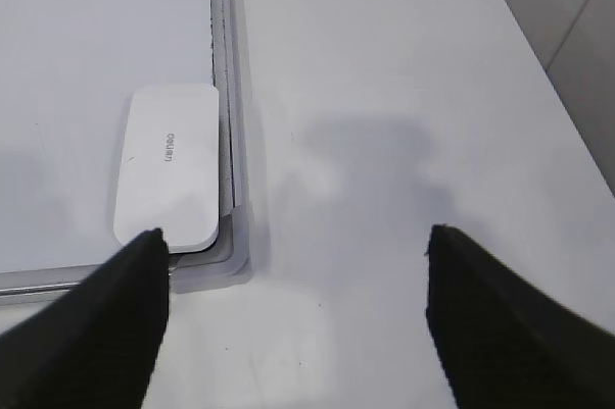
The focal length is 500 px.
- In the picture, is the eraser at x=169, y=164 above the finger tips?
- Yes.
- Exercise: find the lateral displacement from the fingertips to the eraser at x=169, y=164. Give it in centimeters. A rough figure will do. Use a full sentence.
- The left/right gap between the gripper fingers and the eraser at x=169, y=164 measures 8 centimeters to the left.
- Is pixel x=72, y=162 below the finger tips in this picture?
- No.
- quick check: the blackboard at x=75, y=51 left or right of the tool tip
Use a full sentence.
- Relative to my fingers, the blackboard at x=75, y=51 is on my left.
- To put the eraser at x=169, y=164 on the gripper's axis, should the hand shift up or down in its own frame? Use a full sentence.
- In the gripper frame, the vertical direction toward the eraser at x=169, y=164 is down.
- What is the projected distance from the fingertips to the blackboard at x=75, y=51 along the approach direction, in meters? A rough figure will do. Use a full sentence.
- The fingertips would come level with the blackboard at x=75, y=51 after a forward move of 0.33 meters.
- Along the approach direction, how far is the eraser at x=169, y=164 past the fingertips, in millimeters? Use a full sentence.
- Projected onto the approach axis, the distance from the fingertips to the eraser at x=169, y=164 comes to 196 millimeters.
